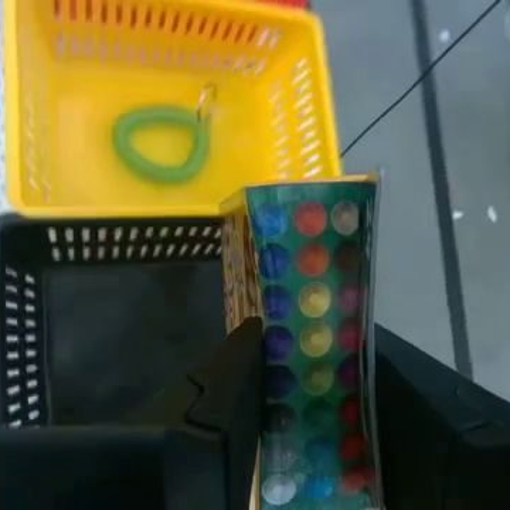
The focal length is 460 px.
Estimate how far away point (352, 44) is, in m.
1.598
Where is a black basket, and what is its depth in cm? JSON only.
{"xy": [105, 296], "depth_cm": 24.0}
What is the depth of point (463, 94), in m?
1.771
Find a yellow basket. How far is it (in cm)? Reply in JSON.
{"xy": [105, 57], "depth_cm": 24.8}
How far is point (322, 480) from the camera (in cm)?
8.8
